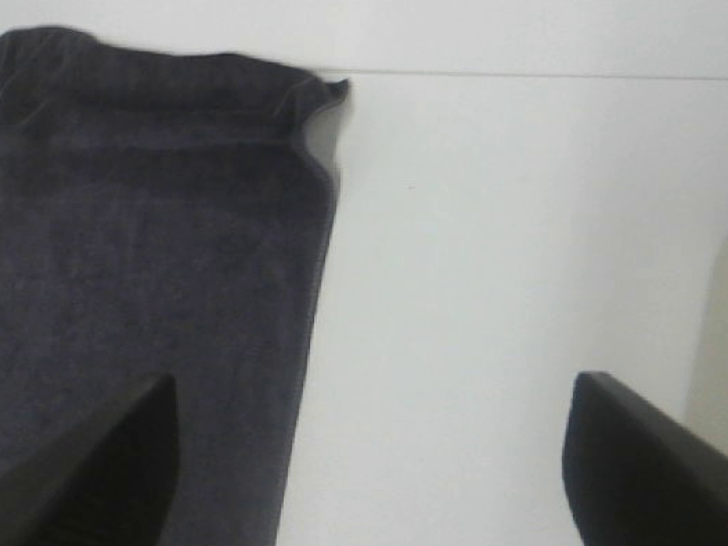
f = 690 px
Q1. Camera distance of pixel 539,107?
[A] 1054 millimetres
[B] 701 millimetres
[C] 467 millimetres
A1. [C]

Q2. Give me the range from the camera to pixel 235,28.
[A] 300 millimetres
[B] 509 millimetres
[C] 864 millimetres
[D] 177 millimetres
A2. [B]

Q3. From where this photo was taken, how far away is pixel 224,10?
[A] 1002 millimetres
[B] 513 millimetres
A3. [B]

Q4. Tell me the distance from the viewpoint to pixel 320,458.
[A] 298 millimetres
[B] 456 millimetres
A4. [B]

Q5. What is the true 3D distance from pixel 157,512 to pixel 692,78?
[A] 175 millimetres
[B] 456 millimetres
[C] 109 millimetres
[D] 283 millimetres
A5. [B]

